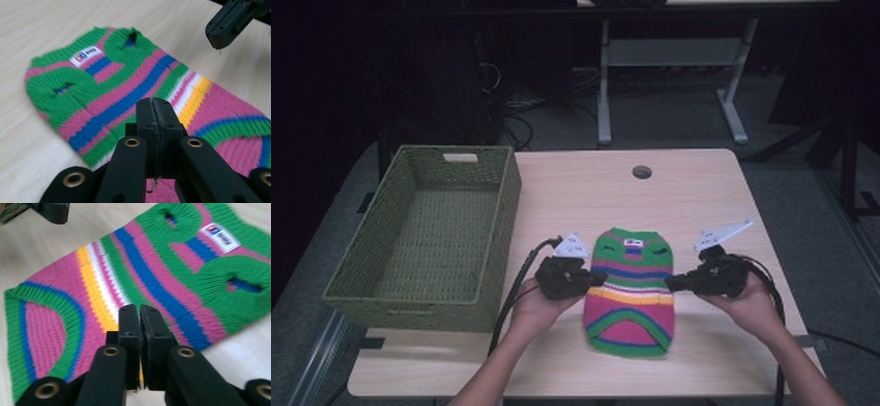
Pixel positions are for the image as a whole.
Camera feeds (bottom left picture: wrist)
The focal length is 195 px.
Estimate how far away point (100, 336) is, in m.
0.172
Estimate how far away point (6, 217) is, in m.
0.317
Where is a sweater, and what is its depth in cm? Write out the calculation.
Location: (179, 274)
Edges: (9, 366), (264, 232)
Apparent span = sqrt((264 - 9)^2 + (366 - 232)^2) = 288 px
Actual span ≈ 27.1 cm
Distance = focal length * actual span / apparent span = 195 * 27.1 / 288 = 18.3 cm
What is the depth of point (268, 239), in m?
0.169
